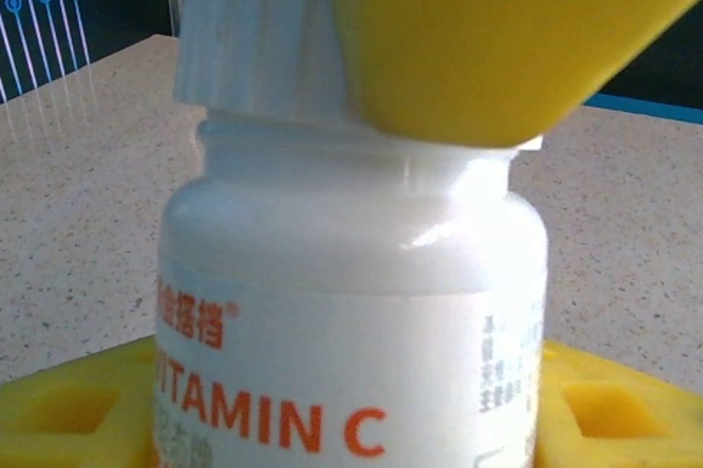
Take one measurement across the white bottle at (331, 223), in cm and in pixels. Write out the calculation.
True span ≈ 3.9 cm
Endpoints: (163, 217), (543, 231)
Span in the image = √((543 − 163)² + (231 − 217)²) = 380 px
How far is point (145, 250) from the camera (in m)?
0.344
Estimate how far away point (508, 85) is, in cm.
4.1
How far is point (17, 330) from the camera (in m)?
0.286
